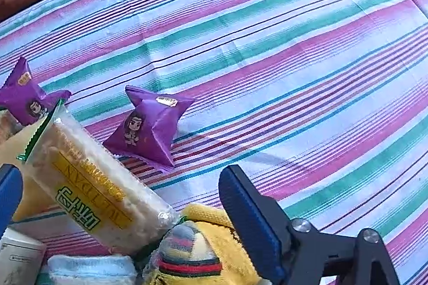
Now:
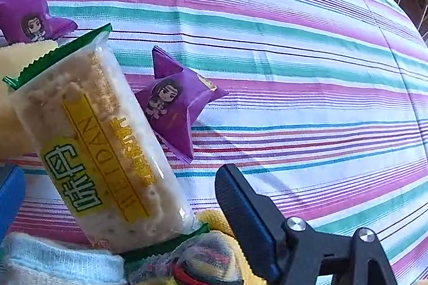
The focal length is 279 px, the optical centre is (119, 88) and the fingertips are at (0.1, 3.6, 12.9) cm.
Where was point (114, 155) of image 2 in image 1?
[92, 185]
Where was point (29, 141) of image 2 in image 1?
[46, 193]
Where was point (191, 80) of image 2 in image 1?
[152, 105]
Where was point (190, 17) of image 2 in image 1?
[157, 43]
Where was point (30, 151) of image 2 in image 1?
[51, 200]
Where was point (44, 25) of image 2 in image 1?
[43, 104]
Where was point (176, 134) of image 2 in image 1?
[154, 152]
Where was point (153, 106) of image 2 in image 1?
[128, 137]
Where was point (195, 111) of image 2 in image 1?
[166, 128]
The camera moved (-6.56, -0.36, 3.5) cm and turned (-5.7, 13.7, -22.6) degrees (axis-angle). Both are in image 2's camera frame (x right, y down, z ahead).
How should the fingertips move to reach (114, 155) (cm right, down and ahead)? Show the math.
In image 1: (92, 185)
Lens distortion: small
Corrected for the turn = (92, 185) rotated by (5.7, -13.7, 22.6) degrees = (-7, 129)
Disparity in x = -7 − 114 = -121 px
Pixels from centre = -7 − 119 = -126 px
Depth = (focal length × move right − pixels from centre × move ahead) / disparity = (279 × (-6.56) − (-126) × 3.5) / (-121) = (-1830.24 − (-441)) / (-121) = -1389.24 / (-121) = 11.5 cm
Right of the camera = (x − centre x) × depth / focal length = (114 − 119) × 11.5 / 279 = -0.2 cm
Down from the camera = (y − centre y) × depth / focal length = (155 − 88) × 11.5 / 279 = 2.8 cm
Offset = (right, down, depth) − fingertips = (-0.2, 2.8, 11.5) − (0.1, 3.6, 12.9) = (-0.3, -0.8, -1.4) cm
Between the fingers? maybe
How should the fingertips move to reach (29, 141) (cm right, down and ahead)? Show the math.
In image 1: (46, 193)
Lens distortion: significant, but it mostly cancels in the depth
Corrected for the turn = (46, 193) rotated by (5.7, -13.7, 22.6) degrees = (-61, 121)
Disparity in x = -61 − 29 = -90 px
Pixels from centre = -61 − 119 = -180 px
Depth = (focal length × move right − pixels from centre × move ahead) / disparity = (279 × (-6.56) − (-180) × 3.5) / (-90) = (-1830.24 − (-630)) / (-90) = -1200.24 / (-90) = 13.3 cm
Right of the camera ≈ -4.6 cm
Down from the camera ≈ 2.7 cm
Offset = (right, down, depth) − fingertips = (-4.6, 2.7, 13.3) − (0.1, 3.6, 12.9) = (-4.7, -0.9, 0.4) cm
Between the fingers? maybe
